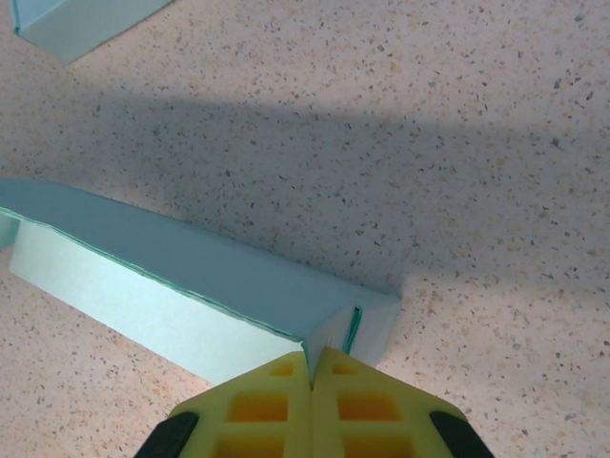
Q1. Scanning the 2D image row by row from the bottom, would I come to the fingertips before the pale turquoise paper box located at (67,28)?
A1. yes

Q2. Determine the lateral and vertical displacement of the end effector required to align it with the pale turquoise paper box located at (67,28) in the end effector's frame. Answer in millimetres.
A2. 185 millimetres left and 88 millimetres up

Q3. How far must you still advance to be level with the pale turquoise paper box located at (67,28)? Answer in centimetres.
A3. 25 centimetres

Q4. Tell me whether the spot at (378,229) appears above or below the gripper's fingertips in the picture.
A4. above

